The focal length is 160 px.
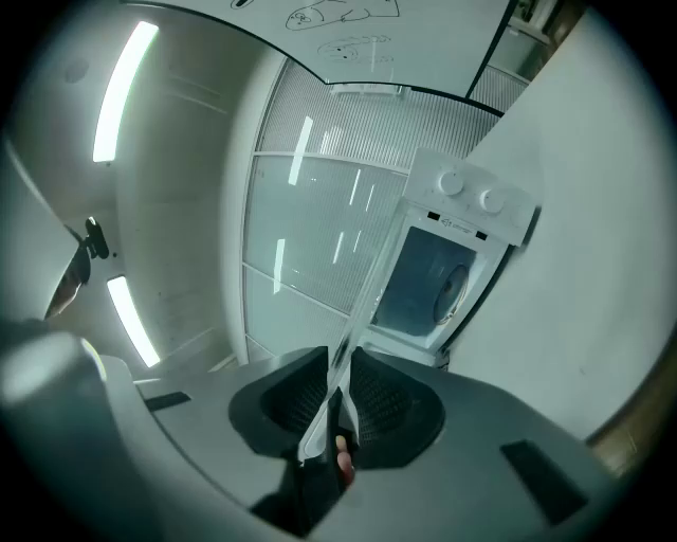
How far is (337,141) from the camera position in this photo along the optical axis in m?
0.923

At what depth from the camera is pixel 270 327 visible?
5.799ft

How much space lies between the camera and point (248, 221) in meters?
1.453

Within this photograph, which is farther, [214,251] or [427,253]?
[214,251]

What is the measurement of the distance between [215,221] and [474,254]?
2.429 m

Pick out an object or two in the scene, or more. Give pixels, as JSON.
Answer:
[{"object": "plate", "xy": [365, 307]}]

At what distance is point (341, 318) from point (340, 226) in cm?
74.5

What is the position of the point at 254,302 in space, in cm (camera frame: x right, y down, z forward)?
(-99.8, 38.6, 175.5)

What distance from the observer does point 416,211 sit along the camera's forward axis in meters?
0.274

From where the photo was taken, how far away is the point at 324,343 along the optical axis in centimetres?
146.8

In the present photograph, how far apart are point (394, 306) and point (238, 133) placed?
209.7 cm

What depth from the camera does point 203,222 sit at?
1658 mm

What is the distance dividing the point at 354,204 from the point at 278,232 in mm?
713

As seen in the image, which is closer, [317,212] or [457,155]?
[457,155]

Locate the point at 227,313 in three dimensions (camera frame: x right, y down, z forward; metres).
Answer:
(-1.689, 0.676, 2.119)

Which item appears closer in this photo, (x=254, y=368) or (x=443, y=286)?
(x=254, y=368)

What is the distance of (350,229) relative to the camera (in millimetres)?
1075

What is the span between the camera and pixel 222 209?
1568 mm
